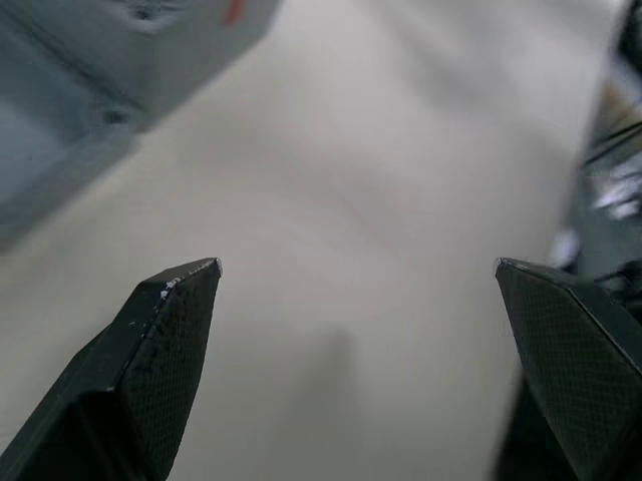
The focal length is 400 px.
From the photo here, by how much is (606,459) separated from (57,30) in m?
0.16

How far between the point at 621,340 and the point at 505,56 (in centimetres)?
20.9

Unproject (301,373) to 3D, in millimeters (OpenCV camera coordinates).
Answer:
(-6, 38, 112)

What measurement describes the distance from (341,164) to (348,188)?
10mm

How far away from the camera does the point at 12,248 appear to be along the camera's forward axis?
9.7 cm

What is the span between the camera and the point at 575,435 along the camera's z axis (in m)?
0.07

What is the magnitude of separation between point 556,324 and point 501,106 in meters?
0.16

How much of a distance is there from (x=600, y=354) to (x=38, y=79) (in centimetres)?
15.0

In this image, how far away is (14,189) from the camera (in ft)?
0.33

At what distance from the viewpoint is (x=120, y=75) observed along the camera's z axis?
4.63 inches

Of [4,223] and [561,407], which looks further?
[4,223]

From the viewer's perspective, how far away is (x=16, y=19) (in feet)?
0.38

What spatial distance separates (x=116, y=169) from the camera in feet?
0.38

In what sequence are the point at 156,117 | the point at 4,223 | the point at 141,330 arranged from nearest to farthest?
the point at 141,330 → the point at 4,223 → the point at 156,117

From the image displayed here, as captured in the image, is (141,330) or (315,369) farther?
(315,369)

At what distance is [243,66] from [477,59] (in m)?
0.13

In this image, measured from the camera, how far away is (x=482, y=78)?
205 millimetres

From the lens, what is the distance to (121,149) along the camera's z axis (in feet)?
0.38

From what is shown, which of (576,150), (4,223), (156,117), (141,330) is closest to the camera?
(141,330)

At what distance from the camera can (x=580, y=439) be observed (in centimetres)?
6.7

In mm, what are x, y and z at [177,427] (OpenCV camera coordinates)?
(-26, 34, 71)

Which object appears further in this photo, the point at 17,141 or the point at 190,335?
the point at 17,141

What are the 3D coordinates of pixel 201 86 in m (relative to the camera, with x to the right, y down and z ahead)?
(-0.042, -0.053, 0.136)
